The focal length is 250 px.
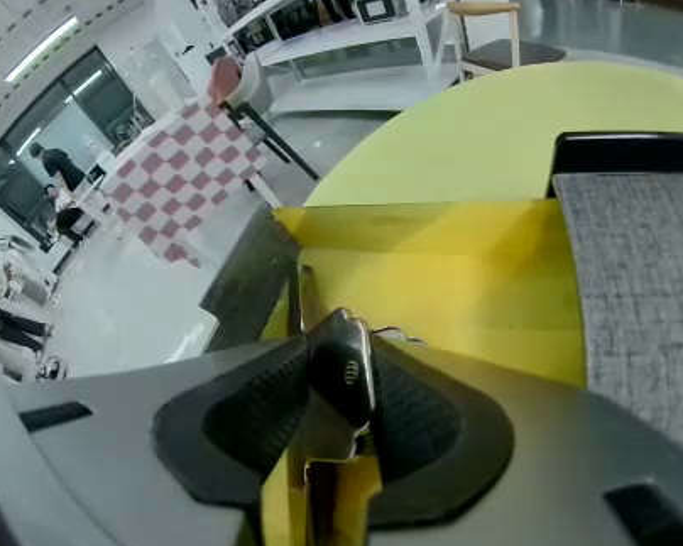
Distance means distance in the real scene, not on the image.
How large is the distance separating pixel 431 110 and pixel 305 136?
197.8cm

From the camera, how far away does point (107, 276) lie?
2226 millimetres

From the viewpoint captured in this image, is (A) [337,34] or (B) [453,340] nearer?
(B) [453,340]

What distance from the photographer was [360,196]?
228 mm

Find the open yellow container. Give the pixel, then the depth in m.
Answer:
(467, 273), 0.143 m

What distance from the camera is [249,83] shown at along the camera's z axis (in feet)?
3.561

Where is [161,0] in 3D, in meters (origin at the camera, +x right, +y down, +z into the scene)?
(-3.476, -4.836, 2.385)

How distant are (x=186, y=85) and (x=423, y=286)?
567.1 cm

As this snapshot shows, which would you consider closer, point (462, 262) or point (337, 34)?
point (462, 262)

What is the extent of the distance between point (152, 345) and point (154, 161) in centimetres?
115.9

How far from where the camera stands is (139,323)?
1.586 metres

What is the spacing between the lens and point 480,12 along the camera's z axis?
53.5 centimetres

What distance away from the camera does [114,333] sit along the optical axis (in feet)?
5.442

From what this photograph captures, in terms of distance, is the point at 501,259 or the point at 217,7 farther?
the point at 217,7

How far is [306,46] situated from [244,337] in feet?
6.575

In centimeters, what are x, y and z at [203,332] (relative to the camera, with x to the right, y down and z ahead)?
(-73.4, 34.3, 130.1)

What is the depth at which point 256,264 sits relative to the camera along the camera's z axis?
16.9 cm

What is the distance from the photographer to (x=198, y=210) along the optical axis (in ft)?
3.672
